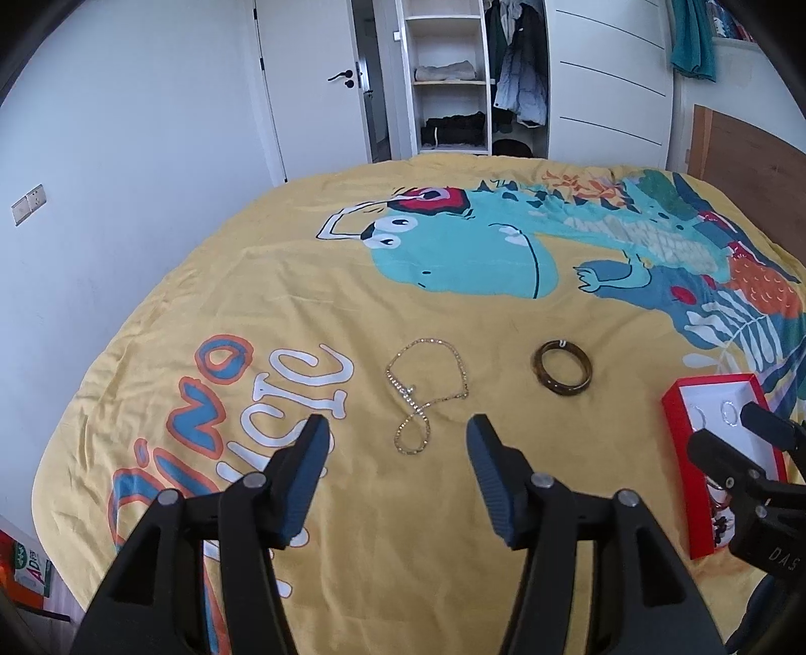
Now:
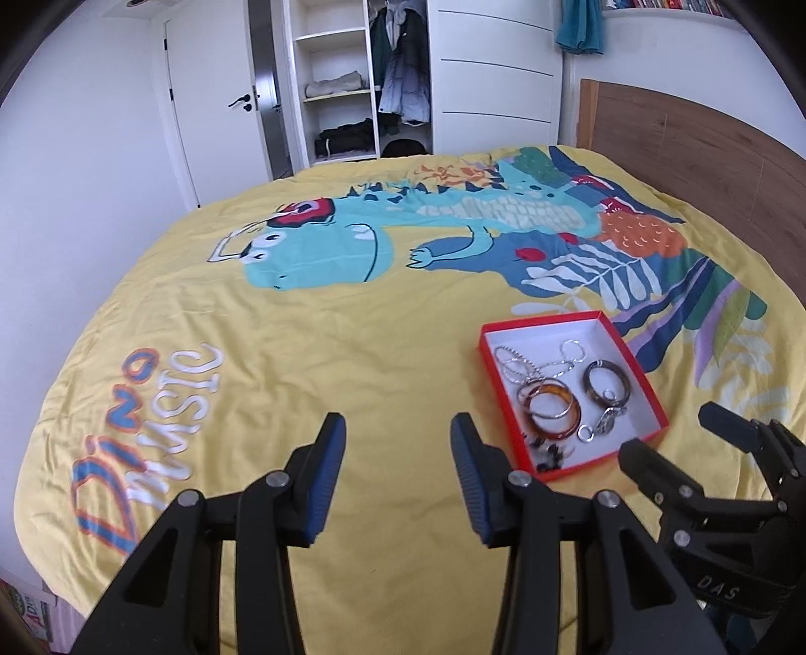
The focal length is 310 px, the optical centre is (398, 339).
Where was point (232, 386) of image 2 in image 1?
[369, 414]
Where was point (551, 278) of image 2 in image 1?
[708, 328]
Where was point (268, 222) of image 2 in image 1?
[389, 204]
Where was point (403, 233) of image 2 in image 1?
[558, 245]
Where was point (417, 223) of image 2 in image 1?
[571, 236]
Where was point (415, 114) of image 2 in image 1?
[532, 114]
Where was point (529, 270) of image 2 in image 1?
[689, 314]
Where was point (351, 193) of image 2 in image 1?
[483, 187]
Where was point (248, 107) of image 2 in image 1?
[350, 83]
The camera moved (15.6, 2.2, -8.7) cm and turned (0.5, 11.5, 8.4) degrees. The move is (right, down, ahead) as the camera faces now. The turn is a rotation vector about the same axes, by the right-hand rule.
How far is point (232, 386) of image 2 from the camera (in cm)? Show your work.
Match in image 1: (369, 414)
Lens distortion: too large to triangulate
Estimated depth ≈ 38.2 cm
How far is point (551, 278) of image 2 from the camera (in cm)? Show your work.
Match in image 1: (708, 328)
Lens distortion: too large to triangulate
Estimated depth ≈ 49.0 cm
